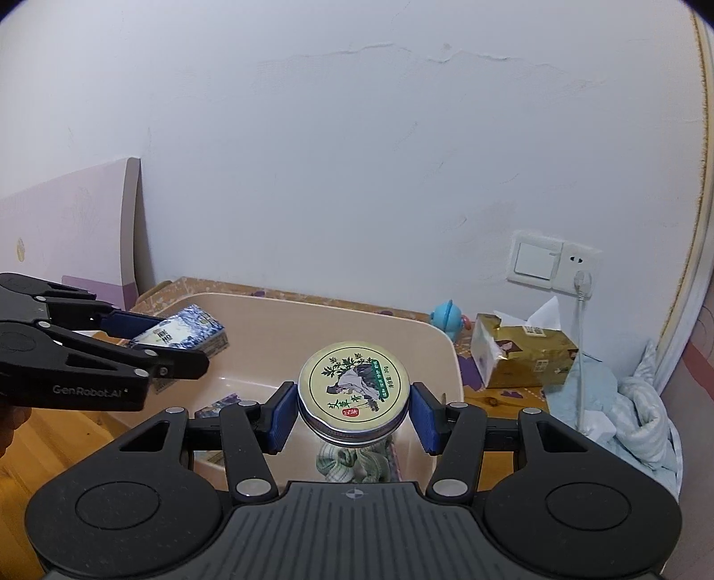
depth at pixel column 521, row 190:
0.459 metres
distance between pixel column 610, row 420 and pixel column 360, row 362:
0.496 metres
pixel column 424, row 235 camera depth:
0.536 metres
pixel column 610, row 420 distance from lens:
0.395 metres
